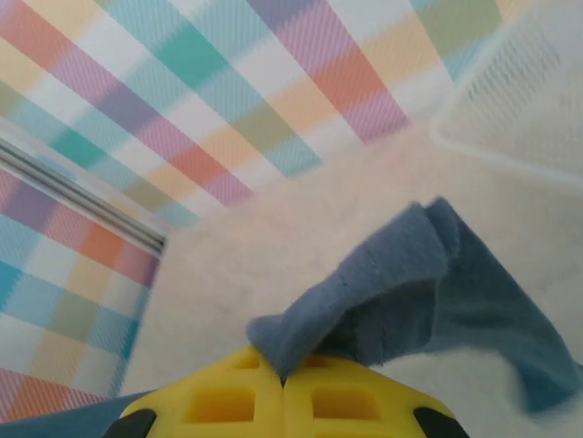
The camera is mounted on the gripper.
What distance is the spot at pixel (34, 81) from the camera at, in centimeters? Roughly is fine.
It's about 68cm away.
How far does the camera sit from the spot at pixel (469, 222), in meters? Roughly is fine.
I'd say 0.53m.
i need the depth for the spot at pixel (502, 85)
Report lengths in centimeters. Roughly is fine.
Approximately 56cm.
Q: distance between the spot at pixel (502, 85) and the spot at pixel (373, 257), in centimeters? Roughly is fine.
Close to 59cm.
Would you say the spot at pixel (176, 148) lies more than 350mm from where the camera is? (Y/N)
Y.
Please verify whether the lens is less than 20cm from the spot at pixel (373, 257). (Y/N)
Y.
